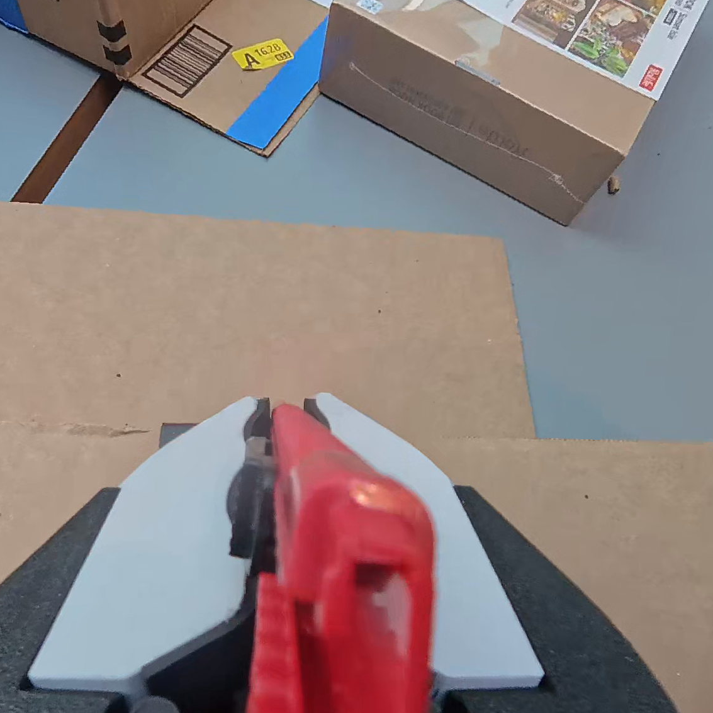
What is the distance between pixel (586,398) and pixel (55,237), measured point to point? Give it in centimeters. I get 37.8 centimetres.
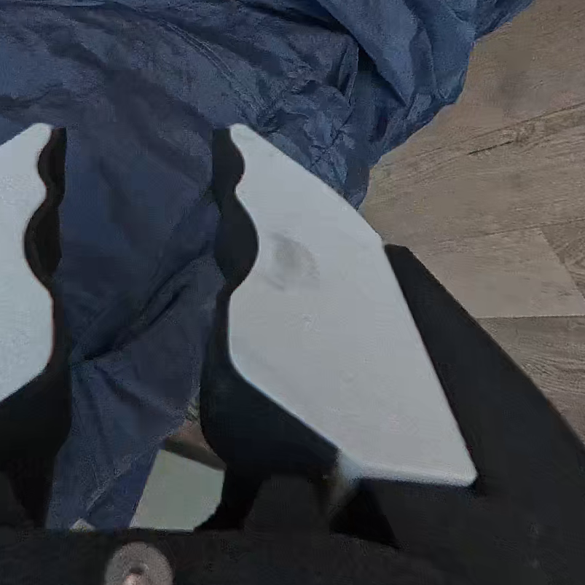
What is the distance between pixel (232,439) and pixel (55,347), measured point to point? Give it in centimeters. I get 2.5 centimetres.
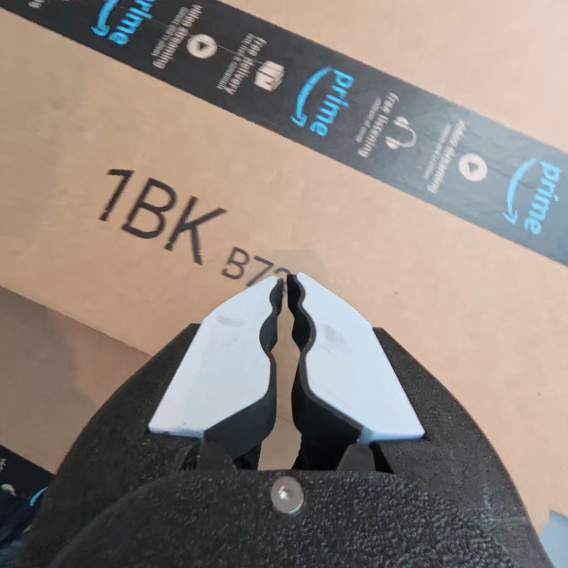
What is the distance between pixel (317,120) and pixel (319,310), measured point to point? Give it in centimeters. I get 15.9 centimetres.
